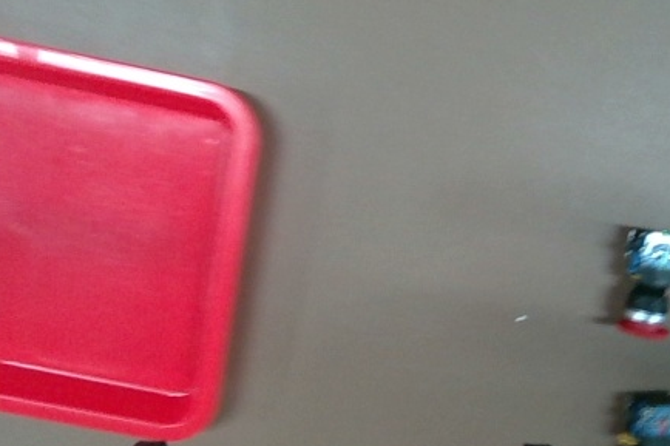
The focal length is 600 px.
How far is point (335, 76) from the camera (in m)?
0.422
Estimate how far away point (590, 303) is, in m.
0.461
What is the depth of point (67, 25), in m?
0.412
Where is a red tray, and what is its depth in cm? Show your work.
Location: (67, 192)
Endpoints: (13, 411), (79, 56)
Apparent size = √((79 − 13)² + (411 − 56)²) = 361 px
True size ≈ 26.3 cm
Distance = focal length × true size ÷ apparent size = 600 × 26.3 ÷ 361 = 43.7 cm
